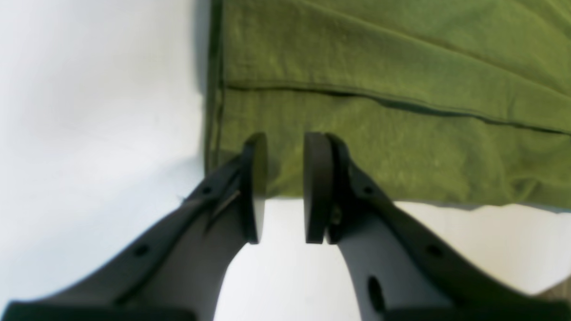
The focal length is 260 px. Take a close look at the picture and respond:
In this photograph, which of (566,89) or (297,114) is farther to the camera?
(566,89)

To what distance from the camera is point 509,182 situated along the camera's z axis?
7.31 inches

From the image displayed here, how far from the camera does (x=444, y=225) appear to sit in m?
0.18

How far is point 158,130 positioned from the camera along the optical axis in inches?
4.86

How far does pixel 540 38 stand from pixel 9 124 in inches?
14.09

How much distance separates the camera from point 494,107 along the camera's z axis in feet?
0.61

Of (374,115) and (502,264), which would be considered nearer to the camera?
(374,115)

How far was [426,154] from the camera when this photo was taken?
16.4 cm

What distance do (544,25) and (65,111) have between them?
0.35 metres

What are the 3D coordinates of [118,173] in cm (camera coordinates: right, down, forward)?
(-7.5, 0.6, 11.8)

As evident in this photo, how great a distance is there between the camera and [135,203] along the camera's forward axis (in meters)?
0.12

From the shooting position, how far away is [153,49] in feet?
0.41

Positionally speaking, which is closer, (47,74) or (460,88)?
(47,74)

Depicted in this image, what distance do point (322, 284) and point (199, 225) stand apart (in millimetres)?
100

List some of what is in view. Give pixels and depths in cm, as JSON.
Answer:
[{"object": "T-shirt", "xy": [411, 149], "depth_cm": 16.1}]

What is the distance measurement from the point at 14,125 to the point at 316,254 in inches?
5.93

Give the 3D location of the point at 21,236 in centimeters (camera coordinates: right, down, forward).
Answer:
(-11.0, 3.1, 10.7)

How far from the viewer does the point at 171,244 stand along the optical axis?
0.201ft
